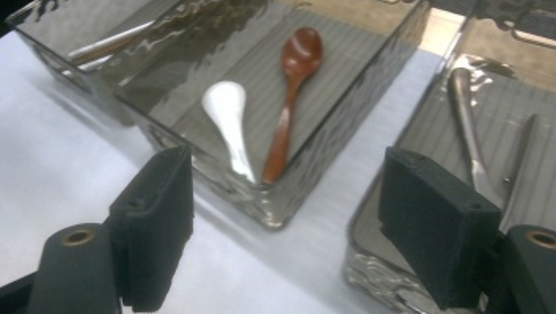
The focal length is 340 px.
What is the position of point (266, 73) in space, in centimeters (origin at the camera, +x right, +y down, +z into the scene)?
(-1.3, -8.8, 35.4)

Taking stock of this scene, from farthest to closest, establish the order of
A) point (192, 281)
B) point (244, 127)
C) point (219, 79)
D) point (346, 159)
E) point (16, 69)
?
point (16, 69) → point (219, 79) → point (244, 127) → point (346, 159) → point (192, 281)

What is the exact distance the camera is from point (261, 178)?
0.286 metres

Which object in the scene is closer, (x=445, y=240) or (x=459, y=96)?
(x=445, y=240)

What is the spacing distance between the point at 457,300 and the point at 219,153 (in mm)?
249

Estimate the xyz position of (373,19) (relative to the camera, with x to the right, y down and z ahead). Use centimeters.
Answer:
(10.1, -14.8, 36.8)

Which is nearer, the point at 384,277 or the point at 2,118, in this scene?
the point at 384,277

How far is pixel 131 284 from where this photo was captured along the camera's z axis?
0.220ft

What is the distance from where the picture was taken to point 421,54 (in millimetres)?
350

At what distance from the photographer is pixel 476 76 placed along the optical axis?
32.9cm

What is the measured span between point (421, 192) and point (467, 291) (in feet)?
0.073

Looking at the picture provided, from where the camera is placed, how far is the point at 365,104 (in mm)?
287

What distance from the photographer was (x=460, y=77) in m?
0.319

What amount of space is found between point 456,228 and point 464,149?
24.7 cm

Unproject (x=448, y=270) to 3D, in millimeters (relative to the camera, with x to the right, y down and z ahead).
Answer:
(36, 24, 75)

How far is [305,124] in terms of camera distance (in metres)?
0.313

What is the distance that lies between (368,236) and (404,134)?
8.0 centimetres

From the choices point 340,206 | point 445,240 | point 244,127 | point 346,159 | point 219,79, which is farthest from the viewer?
point 219,79

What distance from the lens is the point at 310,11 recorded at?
1.315 feet

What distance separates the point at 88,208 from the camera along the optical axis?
28.7cm

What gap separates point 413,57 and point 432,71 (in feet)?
0.082

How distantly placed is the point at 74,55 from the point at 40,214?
0.199 metres

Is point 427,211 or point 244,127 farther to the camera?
point 244,127
